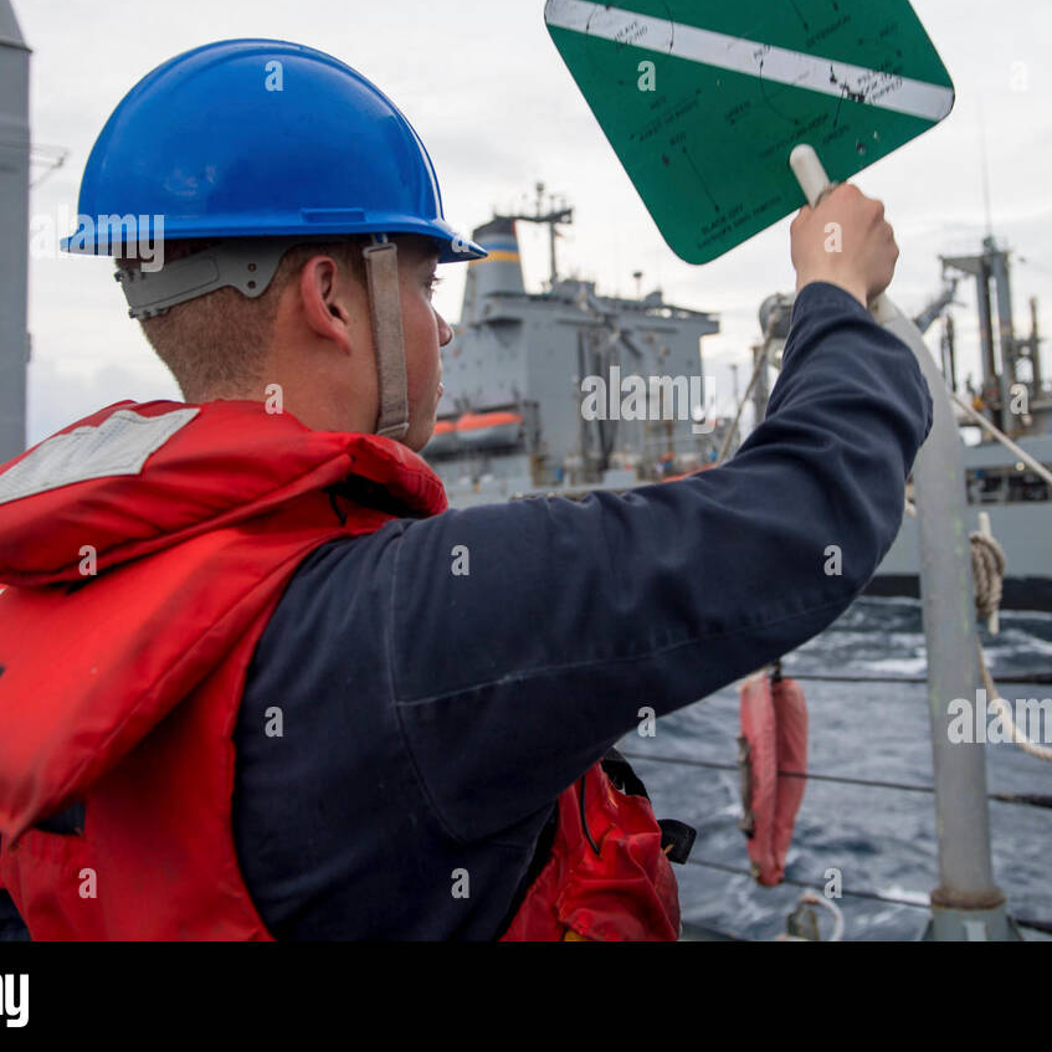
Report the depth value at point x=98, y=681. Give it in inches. 24.4 in, roughly.
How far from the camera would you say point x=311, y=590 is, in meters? Somewhere near 0.660 m.
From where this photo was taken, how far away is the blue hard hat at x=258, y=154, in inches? It's roughly 31.6 in from the lens.
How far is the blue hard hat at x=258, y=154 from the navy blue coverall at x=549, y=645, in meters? It comes to 0.439 m.
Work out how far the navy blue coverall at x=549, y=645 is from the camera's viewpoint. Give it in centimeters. 62.9 cm, roughly.
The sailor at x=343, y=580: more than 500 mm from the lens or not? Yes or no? yes
